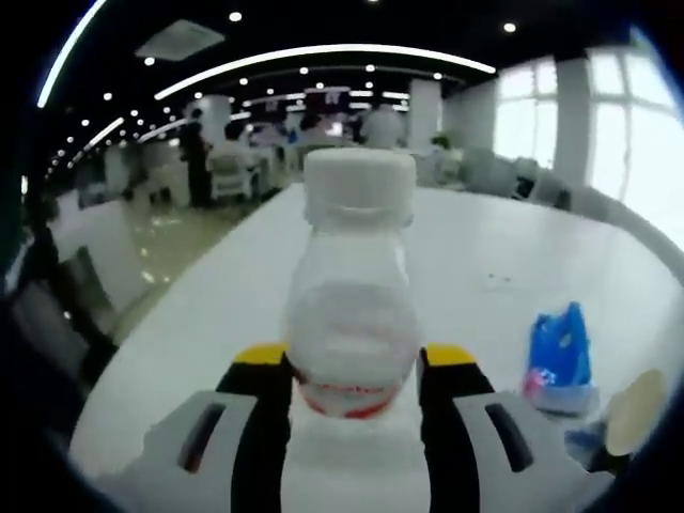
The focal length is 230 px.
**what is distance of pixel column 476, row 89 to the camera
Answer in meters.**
3.39

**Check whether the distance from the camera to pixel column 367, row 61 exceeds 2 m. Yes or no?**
yes

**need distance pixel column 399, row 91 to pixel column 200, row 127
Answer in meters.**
4.29

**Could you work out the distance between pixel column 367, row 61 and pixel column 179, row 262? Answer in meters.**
5.10

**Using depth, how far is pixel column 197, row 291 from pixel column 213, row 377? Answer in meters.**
0.15

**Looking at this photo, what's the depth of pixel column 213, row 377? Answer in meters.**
0.15

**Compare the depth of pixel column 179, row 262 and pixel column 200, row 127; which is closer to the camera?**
pixel column 179, row 262

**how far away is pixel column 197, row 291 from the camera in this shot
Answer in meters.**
0.26

